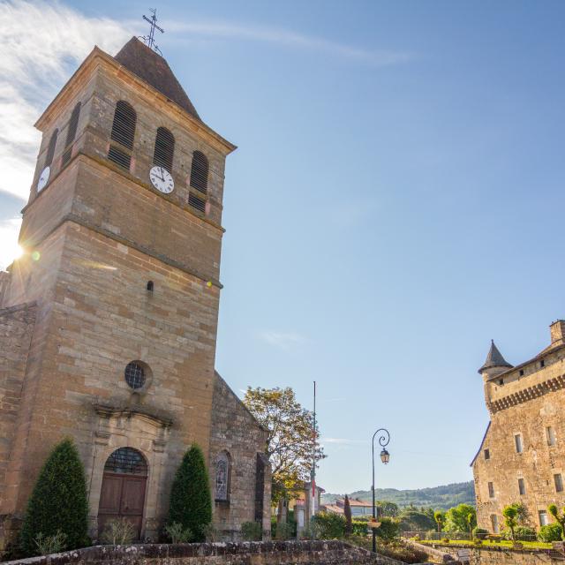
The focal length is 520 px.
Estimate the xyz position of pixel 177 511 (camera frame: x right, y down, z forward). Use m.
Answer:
(-3.10, 6.79, 15.28)

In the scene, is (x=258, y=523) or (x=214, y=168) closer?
(x=258, y=523)

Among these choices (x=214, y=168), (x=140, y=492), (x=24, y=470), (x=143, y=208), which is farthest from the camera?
(x=214, y=168)

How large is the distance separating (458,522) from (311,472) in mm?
37216

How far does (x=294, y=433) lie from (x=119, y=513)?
1923 cm

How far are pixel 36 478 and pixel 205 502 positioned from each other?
5.10m

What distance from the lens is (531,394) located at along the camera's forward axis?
37.7m

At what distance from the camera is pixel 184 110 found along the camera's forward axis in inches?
816

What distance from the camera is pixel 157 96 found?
19.7 meters

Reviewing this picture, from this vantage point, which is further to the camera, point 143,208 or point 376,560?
point 143,208

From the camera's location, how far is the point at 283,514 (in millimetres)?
29047

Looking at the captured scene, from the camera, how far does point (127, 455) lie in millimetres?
15273

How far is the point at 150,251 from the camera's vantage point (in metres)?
17.8

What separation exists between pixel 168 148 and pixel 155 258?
484 cm

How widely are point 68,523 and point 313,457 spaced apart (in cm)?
2174

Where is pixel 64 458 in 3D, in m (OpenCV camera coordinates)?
(-5.55, 4.47, 13.09)

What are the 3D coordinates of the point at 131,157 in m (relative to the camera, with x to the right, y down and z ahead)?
(-5.37, -4.43, 18.28)

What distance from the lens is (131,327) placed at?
16484 mm

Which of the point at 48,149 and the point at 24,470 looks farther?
the point at 48,149

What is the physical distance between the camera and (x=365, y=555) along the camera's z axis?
14.2 m

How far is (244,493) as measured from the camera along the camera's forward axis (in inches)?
742

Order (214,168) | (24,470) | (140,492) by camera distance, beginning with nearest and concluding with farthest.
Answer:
(24,470) → (140,492) → (214,168)

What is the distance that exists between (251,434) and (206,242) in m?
7.65
